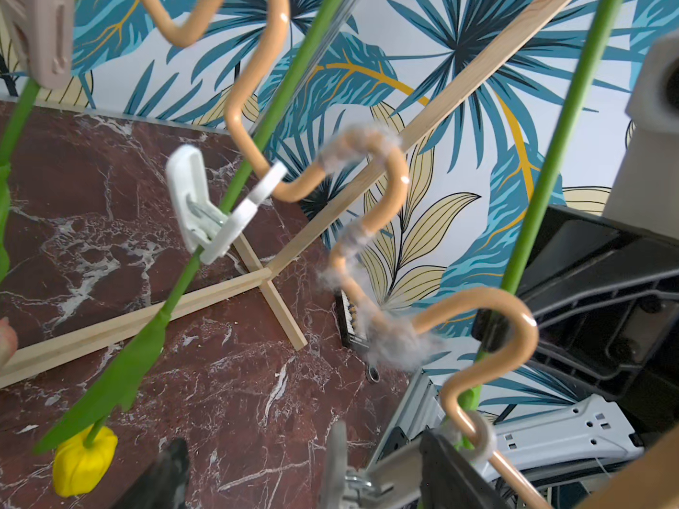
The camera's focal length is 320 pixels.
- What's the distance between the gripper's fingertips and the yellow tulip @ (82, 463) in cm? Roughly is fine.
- 19 cm
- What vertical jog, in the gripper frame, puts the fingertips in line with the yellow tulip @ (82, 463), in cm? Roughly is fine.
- down by 11 cm
